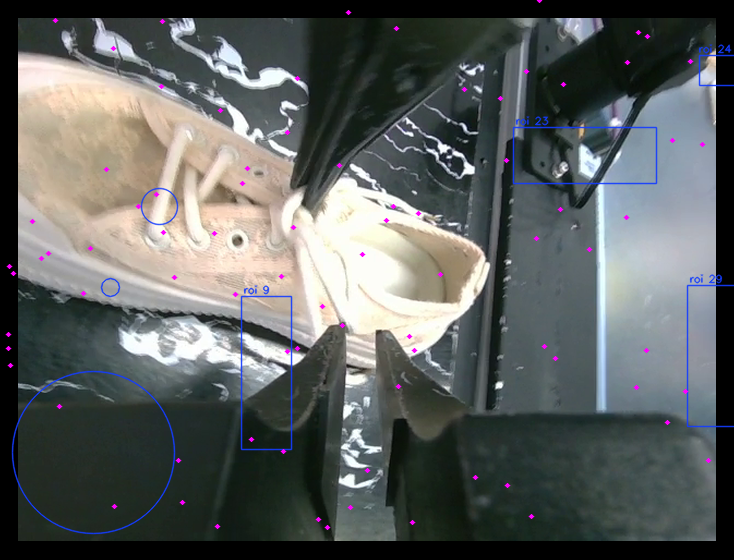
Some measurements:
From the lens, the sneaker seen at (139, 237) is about 163 mm away.
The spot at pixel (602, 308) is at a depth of 396 mm.
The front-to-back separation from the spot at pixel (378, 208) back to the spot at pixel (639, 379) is 201 mm.
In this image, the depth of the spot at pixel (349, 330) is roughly 198 mm.
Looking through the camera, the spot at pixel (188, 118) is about 188 mm away.
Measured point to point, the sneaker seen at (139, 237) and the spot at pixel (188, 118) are 61 mm apart.
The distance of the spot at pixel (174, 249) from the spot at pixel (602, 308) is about 375 mm.
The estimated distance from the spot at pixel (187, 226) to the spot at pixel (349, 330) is 82 mm.
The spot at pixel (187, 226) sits 166 mm from the camera.
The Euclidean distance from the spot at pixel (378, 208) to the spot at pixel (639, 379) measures 350 mm.
